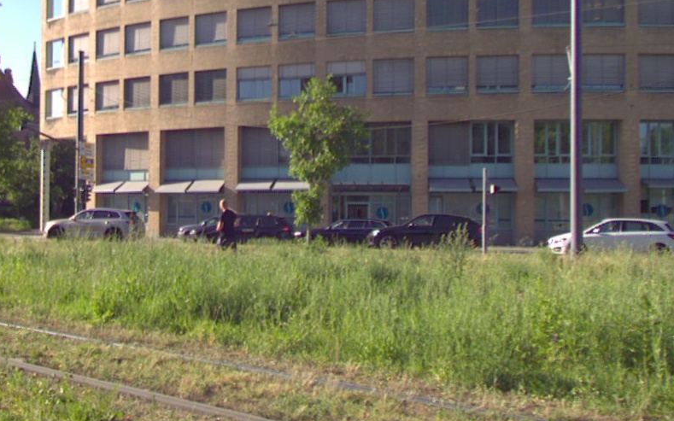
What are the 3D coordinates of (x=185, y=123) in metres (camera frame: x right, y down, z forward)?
(-9.42, -5.29, 52.71)

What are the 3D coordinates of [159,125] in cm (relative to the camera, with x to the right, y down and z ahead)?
(-1127, -522, 5341)

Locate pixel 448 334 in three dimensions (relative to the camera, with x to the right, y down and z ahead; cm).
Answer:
(102, 116, 872)

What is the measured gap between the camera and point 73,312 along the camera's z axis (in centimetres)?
1089

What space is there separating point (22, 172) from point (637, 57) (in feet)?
131

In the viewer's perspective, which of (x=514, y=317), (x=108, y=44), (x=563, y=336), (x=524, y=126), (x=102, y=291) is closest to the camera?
(x=563, y=336)

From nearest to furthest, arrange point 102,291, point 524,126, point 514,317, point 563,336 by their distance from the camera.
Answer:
point 563,336
point 514,317
point 102,291
point 524,126

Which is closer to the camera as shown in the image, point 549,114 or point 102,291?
point 102,291

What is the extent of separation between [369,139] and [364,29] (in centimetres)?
2923

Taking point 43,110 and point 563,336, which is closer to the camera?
point 563,336

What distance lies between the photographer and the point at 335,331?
29.7 feet

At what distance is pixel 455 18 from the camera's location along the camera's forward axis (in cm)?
5031

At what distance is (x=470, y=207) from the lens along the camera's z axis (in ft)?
166

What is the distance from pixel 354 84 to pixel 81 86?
54.3 feet

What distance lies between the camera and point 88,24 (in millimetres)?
56354

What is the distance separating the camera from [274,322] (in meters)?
9.63

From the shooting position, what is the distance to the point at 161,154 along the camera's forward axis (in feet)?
176

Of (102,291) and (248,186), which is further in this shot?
(248,186)

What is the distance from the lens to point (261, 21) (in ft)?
169

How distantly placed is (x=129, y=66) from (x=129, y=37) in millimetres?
1962

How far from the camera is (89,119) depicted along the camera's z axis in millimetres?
56187

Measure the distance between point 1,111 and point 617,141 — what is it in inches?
1557

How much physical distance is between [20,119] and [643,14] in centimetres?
4007
